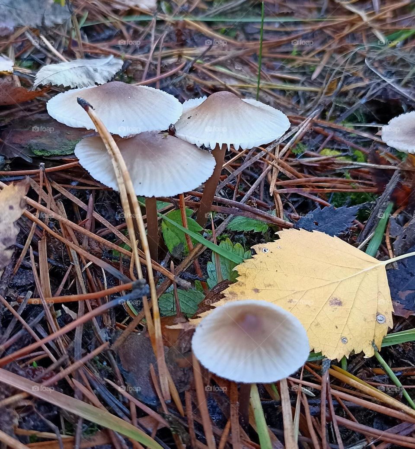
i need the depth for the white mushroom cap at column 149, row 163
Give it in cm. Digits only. 13.0
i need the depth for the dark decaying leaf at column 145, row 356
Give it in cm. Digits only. 12.2
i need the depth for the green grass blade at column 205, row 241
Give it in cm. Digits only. 13.9
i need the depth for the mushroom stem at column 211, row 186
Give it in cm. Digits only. 15.1
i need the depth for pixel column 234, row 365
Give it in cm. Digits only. 10.5
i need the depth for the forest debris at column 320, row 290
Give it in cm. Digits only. 12.9
